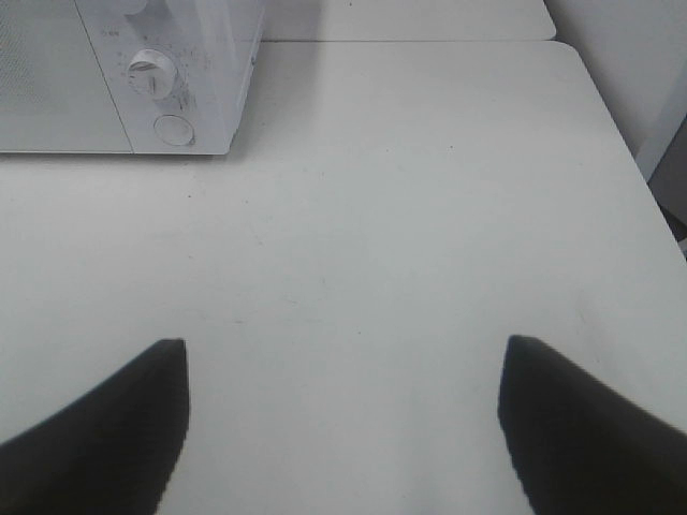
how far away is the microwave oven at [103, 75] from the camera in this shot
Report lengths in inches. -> approximately 18.2 in
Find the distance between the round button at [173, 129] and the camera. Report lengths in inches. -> approximately 19.8 in
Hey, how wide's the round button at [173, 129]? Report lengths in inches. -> approximately 1.4 in
